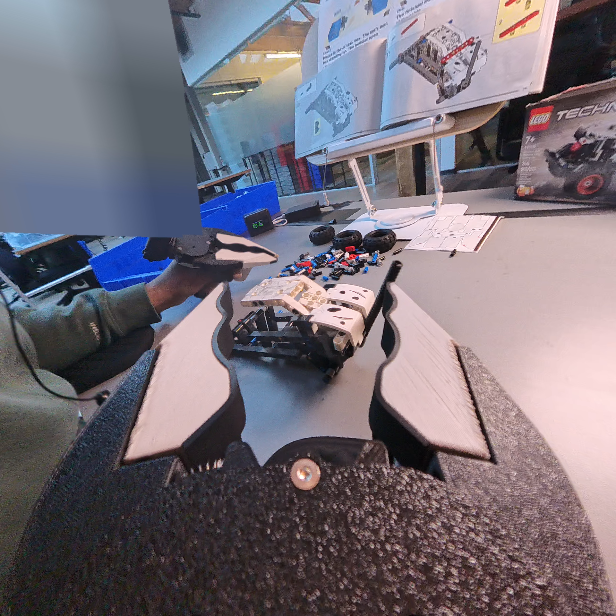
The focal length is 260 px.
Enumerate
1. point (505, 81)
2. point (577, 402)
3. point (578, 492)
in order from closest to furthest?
point (578, 492) → point (577, 402) → point (505, 81)

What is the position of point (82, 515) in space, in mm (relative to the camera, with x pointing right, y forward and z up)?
(-43, 49, -39)

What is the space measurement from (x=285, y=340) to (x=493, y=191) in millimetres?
571

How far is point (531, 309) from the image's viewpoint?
24.7 cm

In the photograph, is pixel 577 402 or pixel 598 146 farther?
pixel 598 146

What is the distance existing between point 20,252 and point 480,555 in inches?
127.60

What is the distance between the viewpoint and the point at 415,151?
6.232 ft

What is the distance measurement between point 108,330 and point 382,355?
39.7 cm

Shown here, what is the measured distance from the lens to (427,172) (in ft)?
11.897

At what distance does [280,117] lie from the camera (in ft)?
14.964

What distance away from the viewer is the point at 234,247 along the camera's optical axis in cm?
42.6

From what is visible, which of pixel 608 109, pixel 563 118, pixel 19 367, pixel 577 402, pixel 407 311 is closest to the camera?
pixel 407 311

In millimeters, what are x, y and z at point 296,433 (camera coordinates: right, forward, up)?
(-9, 208, -101)

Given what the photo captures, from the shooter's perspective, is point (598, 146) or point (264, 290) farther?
point (598, 146)

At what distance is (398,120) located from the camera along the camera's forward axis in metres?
0.375

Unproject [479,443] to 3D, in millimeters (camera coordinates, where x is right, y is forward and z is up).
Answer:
(41, 61, -32)

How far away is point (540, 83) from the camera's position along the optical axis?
0.293 metres

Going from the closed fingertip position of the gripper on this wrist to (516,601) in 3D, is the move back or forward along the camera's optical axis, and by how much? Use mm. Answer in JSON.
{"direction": "back", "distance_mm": 115}

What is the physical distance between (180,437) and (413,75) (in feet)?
1.604

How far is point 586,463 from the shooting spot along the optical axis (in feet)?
0.473

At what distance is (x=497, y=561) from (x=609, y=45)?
1.960 metres

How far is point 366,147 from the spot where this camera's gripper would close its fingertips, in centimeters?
39.2

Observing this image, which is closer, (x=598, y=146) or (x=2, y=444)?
(x=2, y=444)

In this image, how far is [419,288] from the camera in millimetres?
325

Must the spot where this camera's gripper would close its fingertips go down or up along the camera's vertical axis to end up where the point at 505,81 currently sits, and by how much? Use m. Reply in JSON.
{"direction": "up", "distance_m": 0.253}

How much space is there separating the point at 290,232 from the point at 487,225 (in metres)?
0.446

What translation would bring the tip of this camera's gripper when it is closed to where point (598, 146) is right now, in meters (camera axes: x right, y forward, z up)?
(0.388, 0.193, 0.202)
